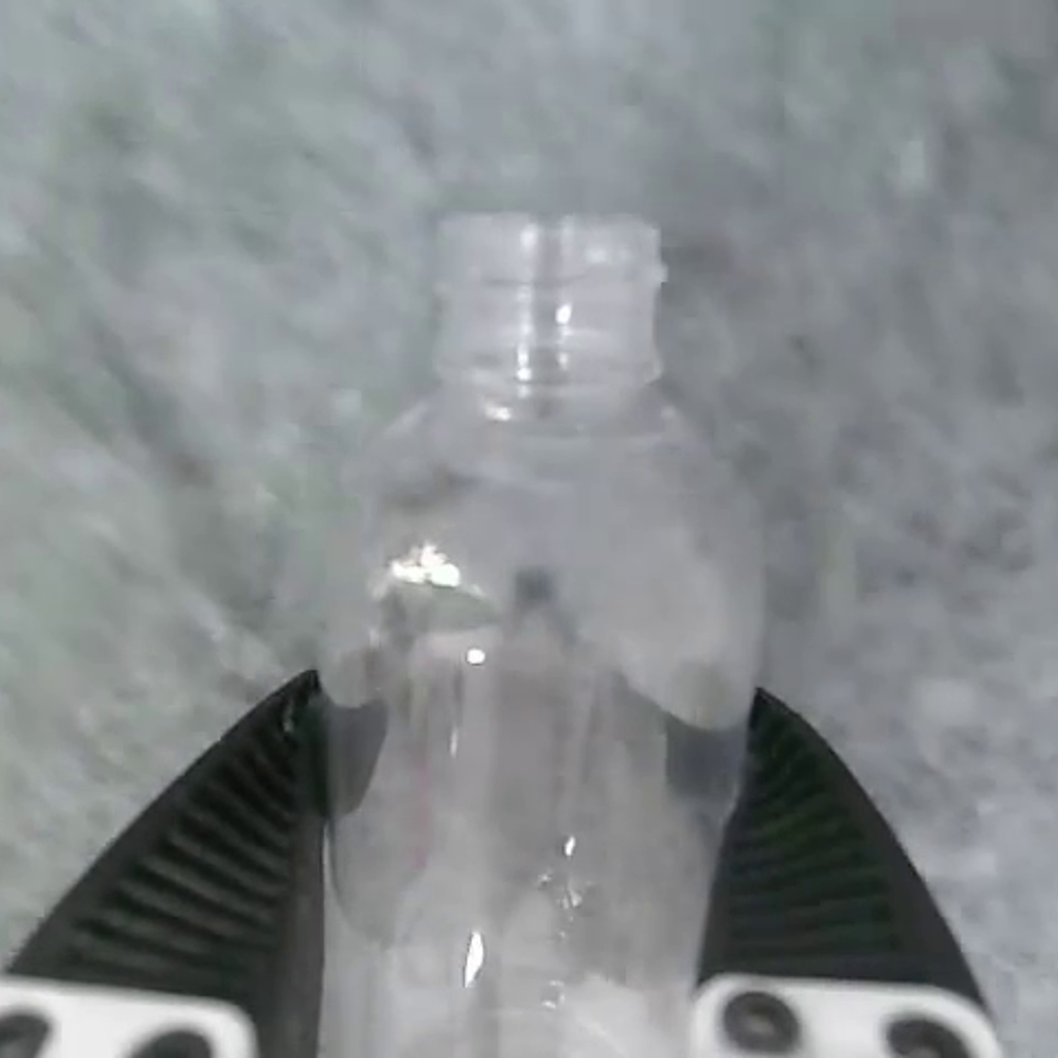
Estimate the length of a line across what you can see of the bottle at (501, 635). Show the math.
True span ≈ 5.4 cm
Edges: (327, 635), (759, 635)
Span in the image = 759 - 327 = 432 px
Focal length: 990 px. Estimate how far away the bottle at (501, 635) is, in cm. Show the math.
Distance = focal length * true span / span in the image = 990 * 5.4 / 432 = 12.4 cm
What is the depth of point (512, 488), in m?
0.112
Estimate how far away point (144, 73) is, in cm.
10.6
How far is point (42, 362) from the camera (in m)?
0.115
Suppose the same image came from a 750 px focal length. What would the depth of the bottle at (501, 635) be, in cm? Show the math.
Distance = focal length * true span / span in the image = 750 * 5.4 / 432 = 9.4 cm
